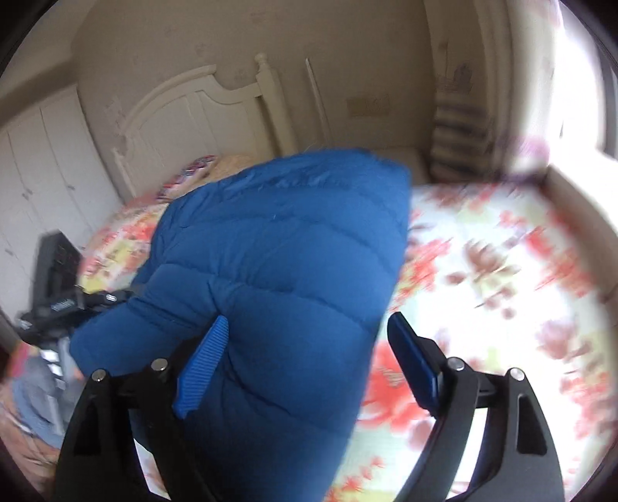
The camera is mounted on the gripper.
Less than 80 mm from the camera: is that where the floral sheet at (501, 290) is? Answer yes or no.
no

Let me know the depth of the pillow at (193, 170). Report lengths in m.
0.947 m

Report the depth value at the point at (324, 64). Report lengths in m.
0.747 m

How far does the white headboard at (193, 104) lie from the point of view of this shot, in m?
0.971 m

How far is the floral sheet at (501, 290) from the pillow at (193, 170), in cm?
112.5 cm

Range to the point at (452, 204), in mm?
280 mm

